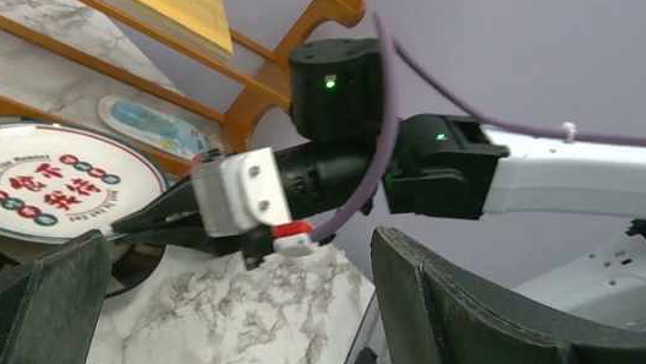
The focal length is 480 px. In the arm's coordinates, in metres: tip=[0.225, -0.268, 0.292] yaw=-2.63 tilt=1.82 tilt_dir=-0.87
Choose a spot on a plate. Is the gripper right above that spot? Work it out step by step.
Plate: pixel (33, 179)
Going straight down, the gripper lands: below the image
Offset right in the image ≈ -0.080 m
Offset up in the image ≈ 0.248 m
Image right, in the arm's axes = (cos(yaw), sin(yaw)) = (cos(-2.63), sin(-2.63)) = (-0.872, -0.490)
Image up, in the arm's axes = (-sin(yaw), cos(yaw)) = (0.490, -0.872)
Move = offset right × image right + offset up × image up = -0.080 × (-0.872, -0.490) + 0.248 × (0.490, -0.872) = (0.191, -0.177) m
New position = tip + move = (0.225, -0.268) + (0.191, -0.177) = (0.416, -0.445) m
Distance to move = √(0.191² + (-0.177)²) = 0.260 m
Lined up (within 0.02 m)? 0.260 ≥ 0.02, so no
